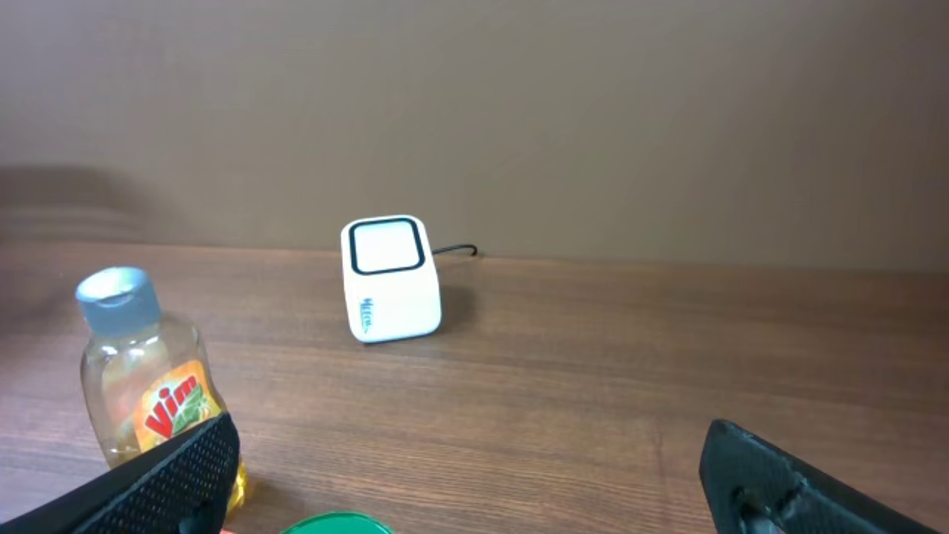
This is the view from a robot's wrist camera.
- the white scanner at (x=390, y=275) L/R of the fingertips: left
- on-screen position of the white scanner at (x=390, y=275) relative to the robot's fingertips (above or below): above
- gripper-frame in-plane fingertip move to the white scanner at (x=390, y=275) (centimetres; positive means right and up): [-7.9, -13.2]
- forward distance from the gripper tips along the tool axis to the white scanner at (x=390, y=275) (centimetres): 35.1
